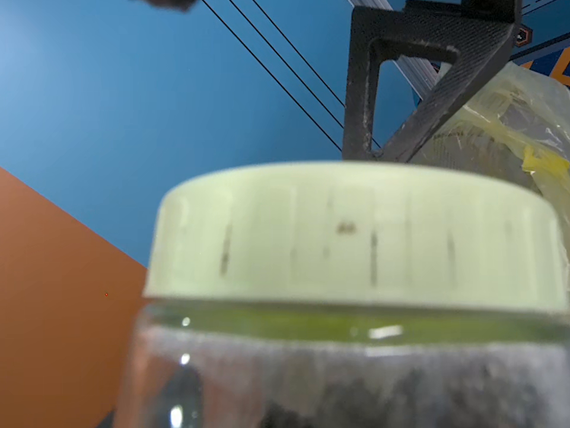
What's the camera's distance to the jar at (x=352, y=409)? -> 4.6 centimetres
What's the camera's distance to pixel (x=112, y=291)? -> 50.9 centimetres
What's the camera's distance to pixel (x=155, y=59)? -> 54.5 centimetres
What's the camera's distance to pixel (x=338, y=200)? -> 4.9 centimetres
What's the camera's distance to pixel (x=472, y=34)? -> 13.1 centimetres
